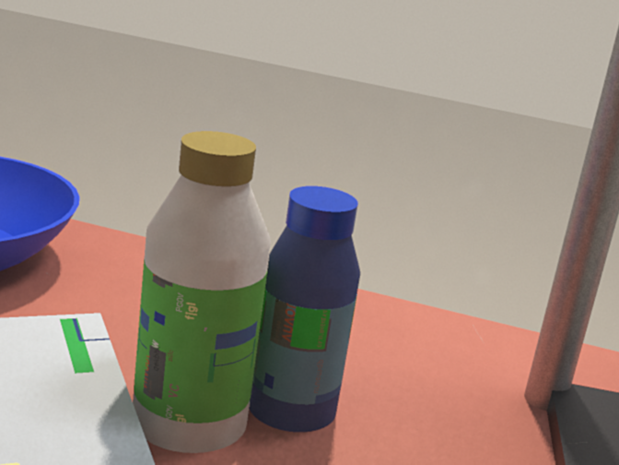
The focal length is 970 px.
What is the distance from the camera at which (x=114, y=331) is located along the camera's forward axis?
1.647ft

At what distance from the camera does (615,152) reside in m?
0.435

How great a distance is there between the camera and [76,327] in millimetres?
462

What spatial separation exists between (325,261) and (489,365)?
154 mm

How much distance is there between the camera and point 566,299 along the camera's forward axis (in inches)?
18.32

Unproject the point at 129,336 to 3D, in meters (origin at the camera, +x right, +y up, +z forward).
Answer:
(-0.092, -0.053, 0.500)

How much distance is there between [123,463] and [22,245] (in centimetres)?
17.9

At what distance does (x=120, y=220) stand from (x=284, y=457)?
8.243 ft

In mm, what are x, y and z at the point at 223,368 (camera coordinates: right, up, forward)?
(-36, -56, 403)

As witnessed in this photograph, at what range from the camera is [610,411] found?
47.1cm

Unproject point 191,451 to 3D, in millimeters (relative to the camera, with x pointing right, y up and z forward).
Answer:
(-50, -93, 415)

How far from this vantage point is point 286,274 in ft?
1.363

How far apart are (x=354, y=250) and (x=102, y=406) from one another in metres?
0.125

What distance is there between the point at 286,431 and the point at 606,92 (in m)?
0.209

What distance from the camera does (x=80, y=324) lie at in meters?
0.466

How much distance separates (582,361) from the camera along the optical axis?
0.542 m

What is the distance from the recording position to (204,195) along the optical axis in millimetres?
383
